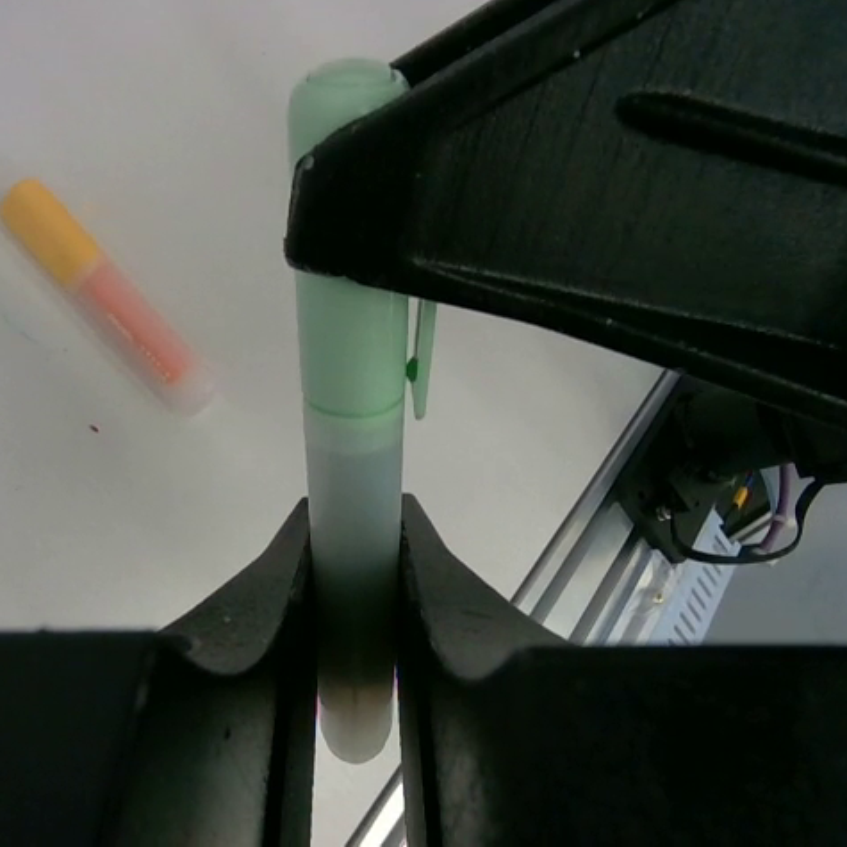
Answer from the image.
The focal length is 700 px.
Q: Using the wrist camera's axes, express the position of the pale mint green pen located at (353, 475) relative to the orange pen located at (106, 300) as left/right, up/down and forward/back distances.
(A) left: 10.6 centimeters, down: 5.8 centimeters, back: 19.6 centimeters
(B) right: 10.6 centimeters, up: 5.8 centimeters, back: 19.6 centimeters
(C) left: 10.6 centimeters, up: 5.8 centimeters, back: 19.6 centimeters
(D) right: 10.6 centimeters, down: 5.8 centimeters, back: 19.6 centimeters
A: (D) right: 10.6 centimeters, down: 5.8 centimeters, back: 19.6 centimeters
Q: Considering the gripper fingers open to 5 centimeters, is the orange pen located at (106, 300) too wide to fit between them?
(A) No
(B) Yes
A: (A) No
